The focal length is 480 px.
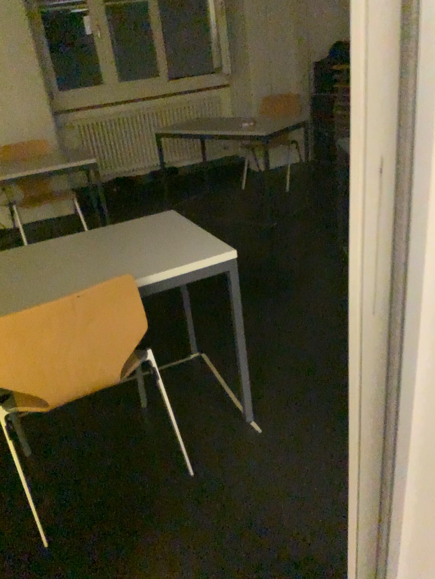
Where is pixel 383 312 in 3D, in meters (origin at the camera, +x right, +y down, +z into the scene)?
(0.21, 0.04, 0.60)

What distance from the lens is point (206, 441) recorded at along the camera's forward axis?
1831 mm

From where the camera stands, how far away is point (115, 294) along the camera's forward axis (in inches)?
52.2

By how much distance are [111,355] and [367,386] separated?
0.92 m

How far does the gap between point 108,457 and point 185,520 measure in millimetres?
428

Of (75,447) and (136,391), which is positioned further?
(136,391)

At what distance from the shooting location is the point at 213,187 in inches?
192

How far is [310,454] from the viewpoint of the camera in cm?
172

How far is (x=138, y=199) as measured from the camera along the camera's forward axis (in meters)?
4.83

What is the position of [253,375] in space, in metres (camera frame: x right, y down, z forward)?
(0.17, 0.41, 2.17)

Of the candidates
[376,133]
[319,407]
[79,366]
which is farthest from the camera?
[319,407]

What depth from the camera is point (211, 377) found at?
2.20 metres

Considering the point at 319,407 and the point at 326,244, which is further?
the point at 326,244

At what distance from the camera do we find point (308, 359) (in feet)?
7.27

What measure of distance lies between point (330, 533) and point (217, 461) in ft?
1.50

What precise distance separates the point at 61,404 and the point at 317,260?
186 cm

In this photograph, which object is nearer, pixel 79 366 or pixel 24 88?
pixel 79 366

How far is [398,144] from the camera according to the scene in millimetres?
501

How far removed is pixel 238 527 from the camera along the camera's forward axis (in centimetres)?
148

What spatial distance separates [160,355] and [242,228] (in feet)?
6.05

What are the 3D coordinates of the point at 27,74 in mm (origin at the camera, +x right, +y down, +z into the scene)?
(-1666, -1838, 4262)

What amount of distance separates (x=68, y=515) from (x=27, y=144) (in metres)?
3.69

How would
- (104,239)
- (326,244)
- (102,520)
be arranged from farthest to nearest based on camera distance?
(326,244), (104,239), (102,520)
